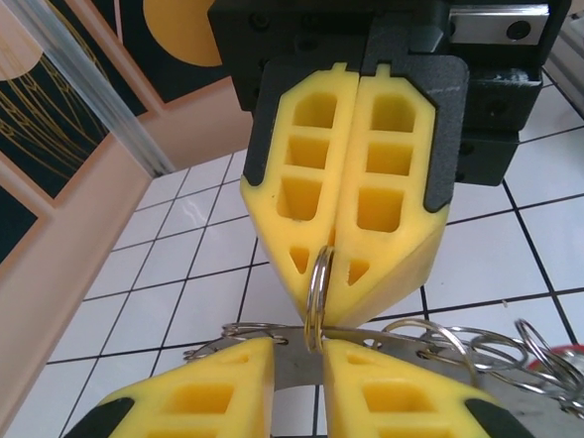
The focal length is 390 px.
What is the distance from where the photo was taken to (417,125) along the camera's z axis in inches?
3.69

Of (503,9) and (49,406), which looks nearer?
(503,9)

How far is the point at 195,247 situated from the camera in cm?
57.1

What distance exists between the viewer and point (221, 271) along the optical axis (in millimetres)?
508

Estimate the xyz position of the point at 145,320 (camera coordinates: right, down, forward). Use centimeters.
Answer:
(-18.8, 13.0, 50.4)

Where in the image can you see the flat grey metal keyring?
(297, 363)

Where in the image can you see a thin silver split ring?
[319, 281]

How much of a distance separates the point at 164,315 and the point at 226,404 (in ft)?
1.496

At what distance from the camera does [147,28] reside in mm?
678

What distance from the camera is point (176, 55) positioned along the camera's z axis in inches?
27.82

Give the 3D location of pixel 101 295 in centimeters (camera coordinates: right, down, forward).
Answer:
(-28.5, 11.5, 58.6)

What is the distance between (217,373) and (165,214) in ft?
2.103

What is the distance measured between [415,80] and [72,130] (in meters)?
0.757

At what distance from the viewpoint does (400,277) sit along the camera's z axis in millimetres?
94

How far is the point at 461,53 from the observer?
0.120 m

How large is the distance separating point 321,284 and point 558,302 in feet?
0.989

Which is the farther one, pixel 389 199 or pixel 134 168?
pixel 134 168

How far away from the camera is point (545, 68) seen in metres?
0.515

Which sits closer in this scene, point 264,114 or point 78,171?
point 264,114
